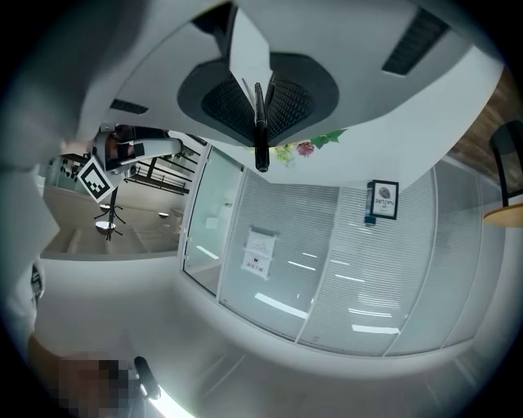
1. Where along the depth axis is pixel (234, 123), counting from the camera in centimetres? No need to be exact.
Approximately 8 cm
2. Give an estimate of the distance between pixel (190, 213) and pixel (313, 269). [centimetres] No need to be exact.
Approximately 191 cm
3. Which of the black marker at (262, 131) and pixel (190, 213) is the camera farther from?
Pixel (190, 213)
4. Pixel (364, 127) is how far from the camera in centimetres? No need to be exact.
Approximately 26 cm
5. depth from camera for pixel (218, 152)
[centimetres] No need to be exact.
Approximately 206 cm
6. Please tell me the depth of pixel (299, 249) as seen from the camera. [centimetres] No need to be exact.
Approximately 112 cm
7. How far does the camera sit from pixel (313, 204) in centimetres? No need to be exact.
Approximately 113 cm
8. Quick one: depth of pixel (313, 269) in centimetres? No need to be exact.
Approximately 104 cm
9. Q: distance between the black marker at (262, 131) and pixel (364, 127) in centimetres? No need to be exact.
Approximately 39 cm
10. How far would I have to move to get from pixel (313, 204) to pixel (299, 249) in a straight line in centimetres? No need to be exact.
Approximately 46 cm
